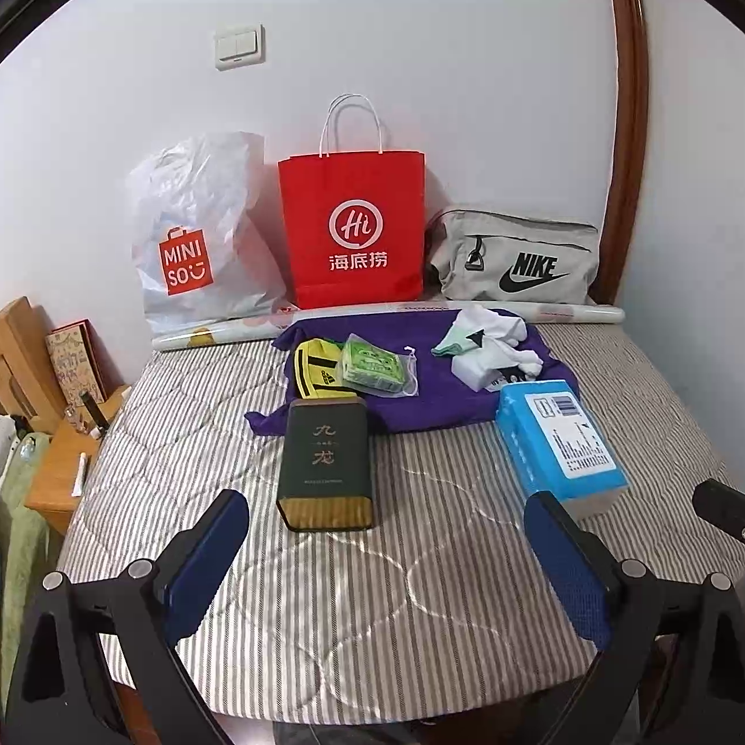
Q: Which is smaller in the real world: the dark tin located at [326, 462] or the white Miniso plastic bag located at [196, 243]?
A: the dark tin
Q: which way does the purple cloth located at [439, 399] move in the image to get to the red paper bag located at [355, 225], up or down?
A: up
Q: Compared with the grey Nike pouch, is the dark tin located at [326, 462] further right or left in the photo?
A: left
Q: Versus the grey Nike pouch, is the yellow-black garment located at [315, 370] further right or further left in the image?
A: left
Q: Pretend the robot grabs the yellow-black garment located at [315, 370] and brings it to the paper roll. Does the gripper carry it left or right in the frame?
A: right
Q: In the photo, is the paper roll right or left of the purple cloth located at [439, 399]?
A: right
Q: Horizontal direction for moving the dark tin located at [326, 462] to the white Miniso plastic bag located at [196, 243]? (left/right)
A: left
